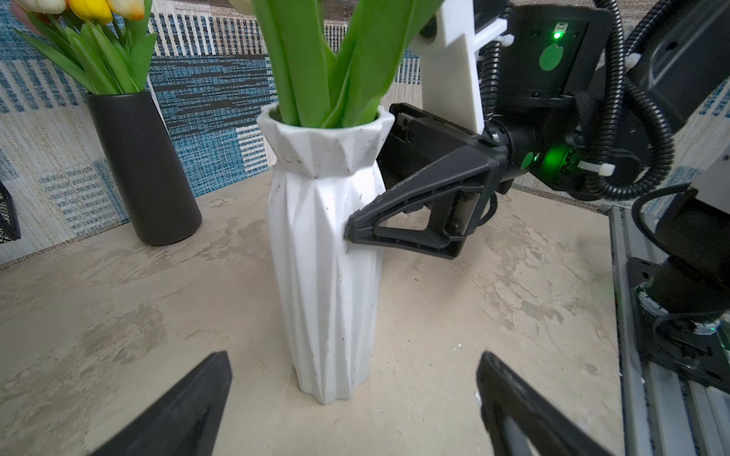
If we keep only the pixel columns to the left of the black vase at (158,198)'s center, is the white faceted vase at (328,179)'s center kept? no
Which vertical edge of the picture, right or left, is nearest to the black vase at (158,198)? left
